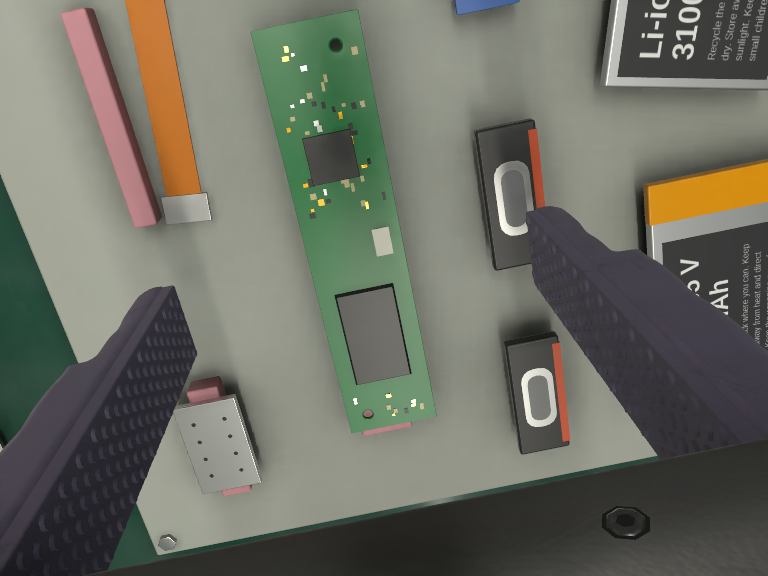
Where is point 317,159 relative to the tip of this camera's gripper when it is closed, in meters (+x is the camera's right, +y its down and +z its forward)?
(-0.014, -0.041, 0.018)

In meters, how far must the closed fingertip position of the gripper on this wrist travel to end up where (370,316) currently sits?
0.042

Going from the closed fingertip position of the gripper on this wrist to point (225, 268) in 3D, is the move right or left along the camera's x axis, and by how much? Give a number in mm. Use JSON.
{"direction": "left", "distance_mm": 50}

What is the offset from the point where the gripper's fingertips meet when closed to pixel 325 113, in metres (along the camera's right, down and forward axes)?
(-0.011, -0.055, 0.014)

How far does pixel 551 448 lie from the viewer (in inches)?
10.74

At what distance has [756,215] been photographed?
242 millimetres

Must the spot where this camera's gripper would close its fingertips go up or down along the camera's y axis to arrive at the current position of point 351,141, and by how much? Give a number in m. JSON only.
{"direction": "up", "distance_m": 0.047}

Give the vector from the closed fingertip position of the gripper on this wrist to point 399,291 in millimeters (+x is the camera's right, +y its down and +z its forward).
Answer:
(14, 2, 39)

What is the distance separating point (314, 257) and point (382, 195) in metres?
0.032

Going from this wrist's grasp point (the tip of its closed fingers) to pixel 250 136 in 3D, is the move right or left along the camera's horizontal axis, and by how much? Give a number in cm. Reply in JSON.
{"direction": "left", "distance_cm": 3.7}

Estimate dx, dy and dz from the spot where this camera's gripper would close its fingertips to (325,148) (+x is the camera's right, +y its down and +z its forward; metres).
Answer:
(-0.011, -0.045, 0.017)

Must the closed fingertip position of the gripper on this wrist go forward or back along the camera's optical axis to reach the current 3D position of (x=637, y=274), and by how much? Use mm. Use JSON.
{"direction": "back", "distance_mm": 62}

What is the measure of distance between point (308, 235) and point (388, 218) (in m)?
0.028

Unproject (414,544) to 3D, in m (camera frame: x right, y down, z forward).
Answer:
(0.003, 0.027, 0.073)

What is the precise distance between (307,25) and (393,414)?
143 mm

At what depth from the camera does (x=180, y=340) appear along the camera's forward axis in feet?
0.648

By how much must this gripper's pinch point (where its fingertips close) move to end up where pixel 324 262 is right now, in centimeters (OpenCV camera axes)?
(-1.3, -0.8, 3.3)

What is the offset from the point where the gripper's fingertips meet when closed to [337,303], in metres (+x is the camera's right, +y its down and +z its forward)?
(-0.009, 0.007, 0.038)

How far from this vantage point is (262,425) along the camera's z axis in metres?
0.277

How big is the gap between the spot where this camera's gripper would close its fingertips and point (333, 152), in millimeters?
48
